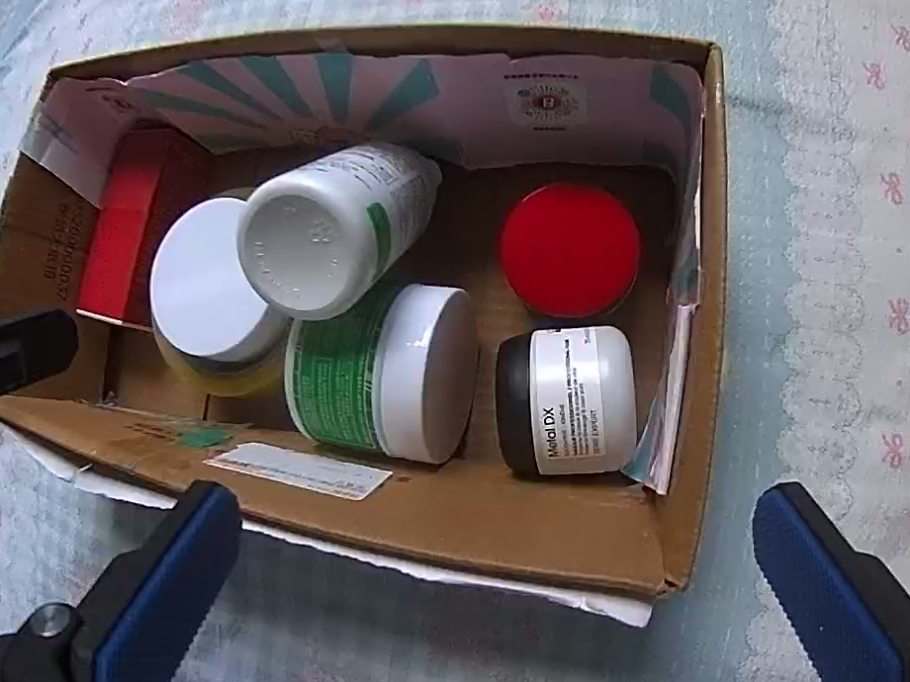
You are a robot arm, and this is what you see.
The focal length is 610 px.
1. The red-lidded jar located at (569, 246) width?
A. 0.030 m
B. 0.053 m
B
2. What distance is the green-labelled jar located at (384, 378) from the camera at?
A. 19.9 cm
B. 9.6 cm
A
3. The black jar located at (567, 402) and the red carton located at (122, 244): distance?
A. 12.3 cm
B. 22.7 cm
B
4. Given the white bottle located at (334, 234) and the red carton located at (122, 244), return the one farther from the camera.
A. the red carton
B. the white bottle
A
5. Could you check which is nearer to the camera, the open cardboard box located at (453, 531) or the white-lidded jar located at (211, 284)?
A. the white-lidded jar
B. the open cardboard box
B
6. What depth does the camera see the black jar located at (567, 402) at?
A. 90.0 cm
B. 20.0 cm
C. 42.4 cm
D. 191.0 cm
B
